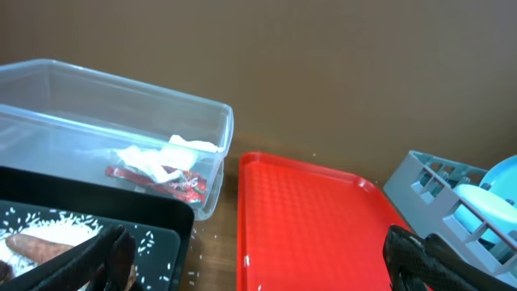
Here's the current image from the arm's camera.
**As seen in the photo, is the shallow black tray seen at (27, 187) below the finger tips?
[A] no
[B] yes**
A

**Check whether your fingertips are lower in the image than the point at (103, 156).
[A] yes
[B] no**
A

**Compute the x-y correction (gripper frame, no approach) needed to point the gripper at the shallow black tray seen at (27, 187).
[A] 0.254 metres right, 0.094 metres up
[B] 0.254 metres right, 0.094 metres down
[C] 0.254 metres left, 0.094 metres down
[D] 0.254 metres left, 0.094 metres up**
C

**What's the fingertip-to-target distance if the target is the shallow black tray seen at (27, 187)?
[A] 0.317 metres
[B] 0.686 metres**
A

